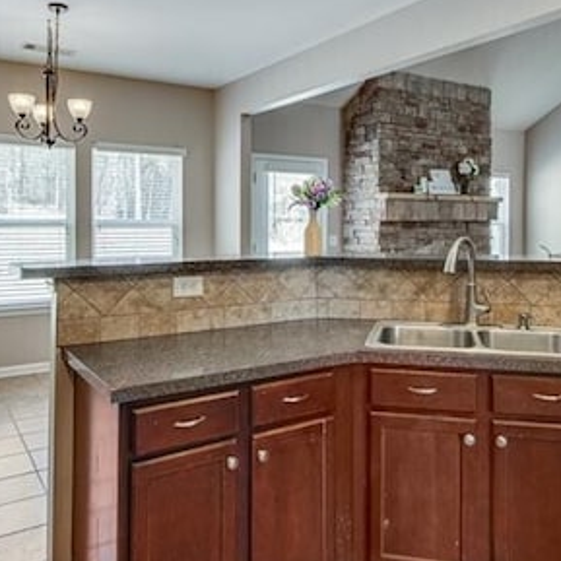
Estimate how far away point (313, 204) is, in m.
2.850
